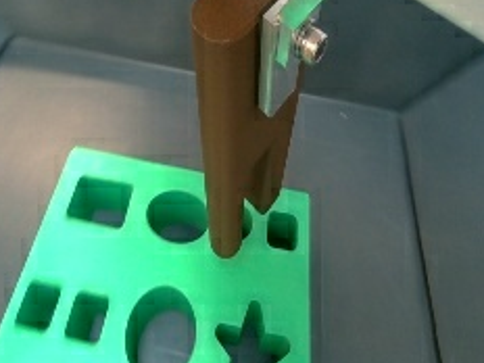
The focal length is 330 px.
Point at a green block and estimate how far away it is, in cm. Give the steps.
Pixel: (101, 265)
Opposite edges: (21, 276), (307, 276)
Size in pixels = 307 - 21 = 286 px
Actual size: about 22.9 cm
Depth = focal length * actual size / size in pixels = 330 * 22.9 / 286 = 26.4 cm
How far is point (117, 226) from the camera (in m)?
0.32
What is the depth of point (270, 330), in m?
0.25
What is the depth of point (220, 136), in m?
0.14
